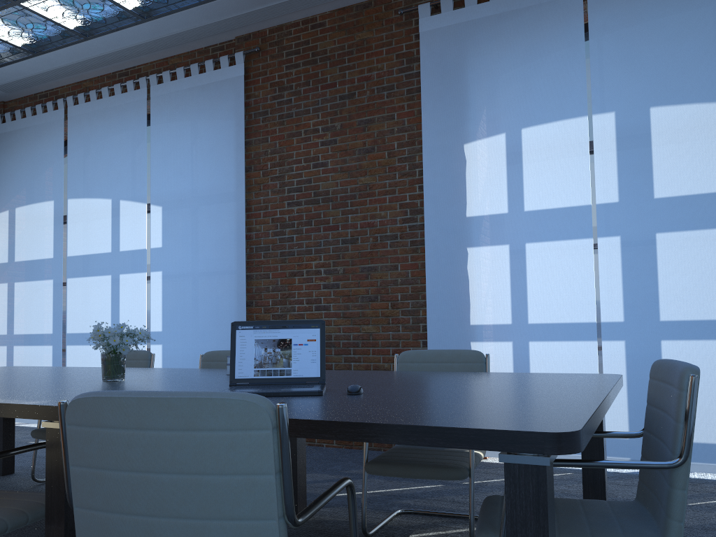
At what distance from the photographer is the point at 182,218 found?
20.7 ft

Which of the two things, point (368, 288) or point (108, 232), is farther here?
point (108, 232)

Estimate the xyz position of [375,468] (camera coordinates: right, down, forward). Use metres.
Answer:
(0.08, 0.85, 3.00)

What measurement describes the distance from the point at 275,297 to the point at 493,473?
2.57 metres

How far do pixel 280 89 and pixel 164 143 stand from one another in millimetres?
1431

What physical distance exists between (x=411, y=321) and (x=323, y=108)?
2.14m

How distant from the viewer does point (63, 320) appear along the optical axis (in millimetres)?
7821

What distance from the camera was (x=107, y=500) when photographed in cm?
137

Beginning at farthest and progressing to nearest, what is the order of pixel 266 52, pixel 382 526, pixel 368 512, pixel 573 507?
pixel 266 52
pixel 368 512
pixel 382 526
pixel 573 507

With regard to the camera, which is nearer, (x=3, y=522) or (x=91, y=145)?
(x=3, y=522)

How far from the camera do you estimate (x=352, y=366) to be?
5478 millimetres

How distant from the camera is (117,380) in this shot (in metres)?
3.10

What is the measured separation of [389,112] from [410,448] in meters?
3.20

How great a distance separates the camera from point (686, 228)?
4.31 m

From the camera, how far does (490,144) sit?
4.94 m

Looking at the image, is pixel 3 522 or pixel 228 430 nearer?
pixel 228 430

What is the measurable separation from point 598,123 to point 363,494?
127 inches

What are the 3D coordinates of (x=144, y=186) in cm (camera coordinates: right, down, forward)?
(-226, -113, 656)

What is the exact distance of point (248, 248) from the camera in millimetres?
6024

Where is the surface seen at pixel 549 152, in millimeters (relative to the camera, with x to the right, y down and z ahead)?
(1466, -1073, 4733)

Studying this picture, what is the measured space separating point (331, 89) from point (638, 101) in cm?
262

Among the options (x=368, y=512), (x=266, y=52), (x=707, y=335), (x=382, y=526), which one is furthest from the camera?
(x=266, y=52)

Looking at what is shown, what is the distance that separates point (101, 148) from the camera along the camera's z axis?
6.87 m
